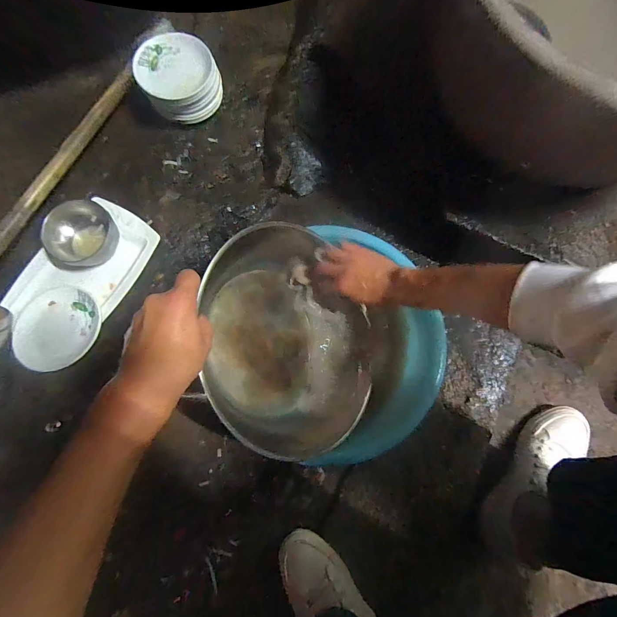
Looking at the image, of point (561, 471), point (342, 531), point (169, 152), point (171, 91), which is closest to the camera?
point (561, 471)

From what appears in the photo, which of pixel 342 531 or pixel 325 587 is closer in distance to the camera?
pixel 325 587

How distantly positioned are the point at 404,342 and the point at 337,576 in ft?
1.270

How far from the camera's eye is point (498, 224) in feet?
1.825

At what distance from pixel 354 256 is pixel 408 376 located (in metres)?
0.226

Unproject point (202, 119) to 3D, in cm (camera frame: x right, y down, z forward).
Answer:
(-22.1, -39.5, 64.0)

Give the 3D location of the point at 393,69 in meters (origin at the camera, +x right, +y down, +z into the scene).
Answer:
(0.169, -0.474, 0.608)

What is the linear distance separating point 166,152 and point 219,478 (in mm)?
658

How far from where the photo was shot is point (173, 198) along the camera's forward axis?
2.020 ft

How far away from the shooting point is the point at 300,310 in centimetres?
58.0

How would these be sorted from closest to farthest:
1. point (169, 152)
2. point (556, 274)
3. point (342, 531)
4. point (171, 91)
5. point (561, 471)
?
point (556, 274) < point (561, 471) < point (342, 531) < point (171, 91) < point (169, 152)

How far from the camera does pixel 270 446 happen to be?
1.549 ft

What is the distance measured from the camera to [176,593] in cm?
47.2

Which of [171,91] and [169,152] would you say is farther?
[169,152]

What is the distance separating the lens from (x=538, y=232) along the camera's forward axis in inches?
21.03

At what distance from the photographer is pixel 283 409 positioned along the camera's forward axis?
51.1 cm

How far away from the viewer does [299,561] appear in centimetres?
48.8

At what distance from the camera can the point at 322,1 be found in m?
0.643

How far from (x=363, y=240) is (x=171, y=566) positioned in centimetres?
61.9

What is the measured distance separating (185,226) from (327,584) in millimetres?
664

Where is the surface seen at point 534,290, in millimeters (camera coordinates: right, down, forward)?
(217, -17, 294)

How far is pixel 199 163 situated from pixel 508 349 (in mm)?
722
